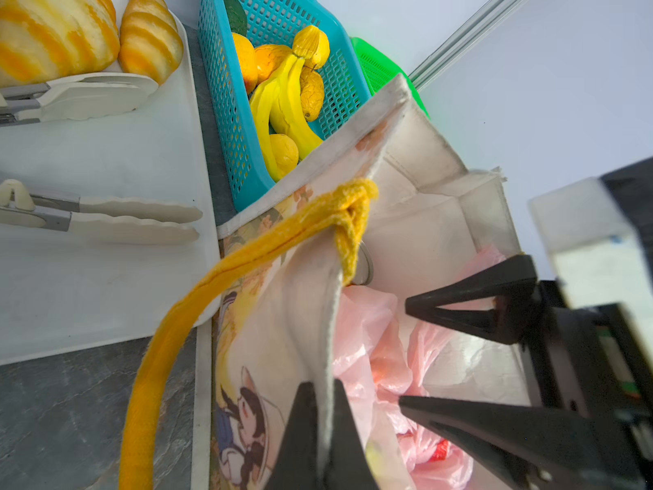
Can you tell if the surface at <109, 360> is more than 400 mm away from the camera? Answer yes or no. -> No.
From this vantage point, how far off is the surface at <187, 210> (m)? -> ~0.249 m.
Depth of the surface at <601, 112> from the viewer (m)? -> ~0.528 m.
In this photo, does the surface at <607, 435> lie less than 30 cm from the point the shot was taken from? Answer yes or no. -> Yes.
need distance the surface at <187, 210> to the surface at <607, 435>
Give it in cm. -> ~28.9 cm.
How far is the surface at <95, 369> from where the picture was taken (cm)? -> ~19.4 cm.
